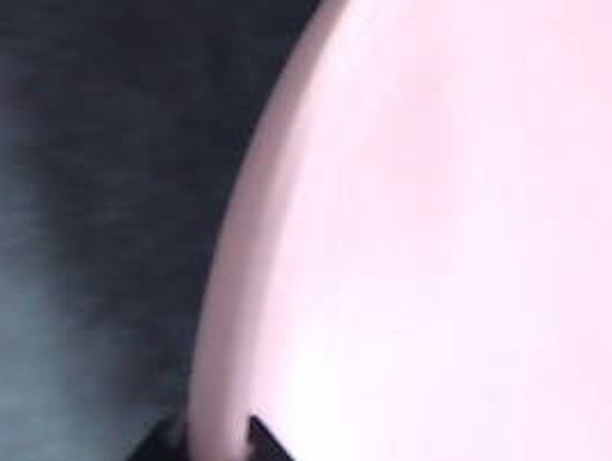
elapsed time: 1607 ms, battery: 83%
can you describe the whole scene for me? a pale pink, smooth object with a curved edge fills most of the right side, very close to the camera and partly washed out by bright light. behind it on the left is a dark, blurry grey surface, and a couple of small black tips poke in at the bottom.
How far back from the lens is point <28, 159>? approx. 187 mm
Say the depth of point <241, 306>. approx. 95 mm
Would you say point <331, 104> is behind point <150, 228>, depth-wise, from the camera's view? no
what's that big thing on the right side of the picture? it's a smooth, pale pink object with a curved rim, possibly a plate or dish.
Tell me how far into the scene the pink plate at <585, 297> sits, measured from the camera. approx. 191 mm
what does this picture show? it's a blurry close-up of a smooth, pale pink object with a curved rim against a dark grey background, with black tips at the bottom edge.
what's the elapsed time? 1607 ms
